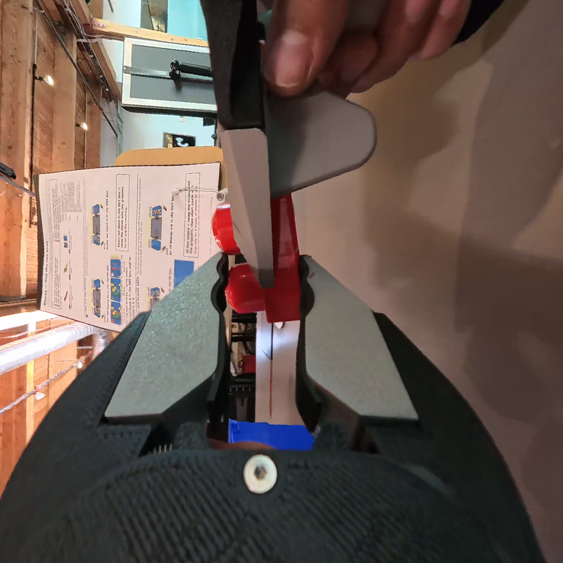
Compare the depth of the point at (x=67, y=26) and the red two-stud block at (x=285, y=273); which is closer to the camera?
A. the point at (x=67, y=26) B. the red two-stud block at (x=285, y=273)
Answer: B
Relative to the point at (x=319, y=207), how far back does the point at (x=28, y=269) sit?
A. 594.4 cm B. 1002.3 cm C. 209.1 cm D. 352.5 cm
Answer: D
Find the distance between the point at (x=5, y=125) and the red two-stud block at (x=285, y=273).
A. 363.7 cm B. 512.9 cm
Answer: B
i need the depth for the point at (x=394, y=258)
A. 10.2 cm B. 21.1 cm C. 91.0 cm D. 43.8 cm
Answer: B
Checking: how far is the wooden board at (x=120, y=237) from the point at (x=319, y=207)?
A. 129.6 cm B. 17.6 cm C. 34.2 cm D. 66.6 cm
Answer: C
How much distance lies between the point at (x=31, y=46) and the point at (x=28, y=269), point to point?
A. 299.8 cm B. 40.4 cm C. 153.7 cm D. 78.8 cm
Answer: A
